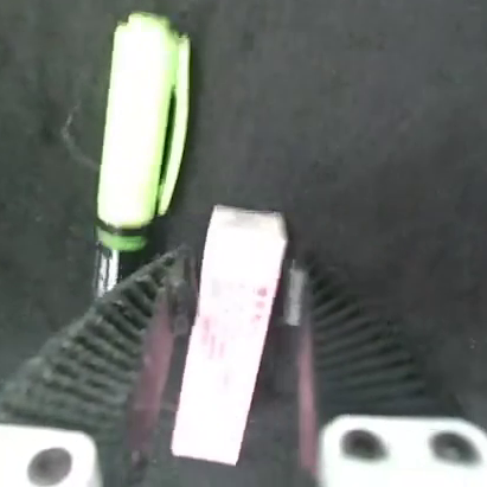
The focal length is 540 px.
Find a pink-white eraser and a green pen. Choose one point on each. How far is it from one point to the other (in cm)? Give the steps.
Pink-white eraser: at (226, 333), depth: about 12.3 cm
Green pen: at (139, 132), depth: about 10.9 cm
Gap across the image: about 4.8 cm
Depth gap = 12.3 - 10.9 = 1.4 cm
Total distance = sqrt(gap across the image^2 + depth gap^2) = sqrt(4.8^2 + 1.4^2) = 5.0 cm
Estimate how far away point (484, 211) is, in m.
0.123
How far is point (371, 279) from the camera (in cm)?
13.0
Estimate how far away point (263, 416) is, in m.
0.147
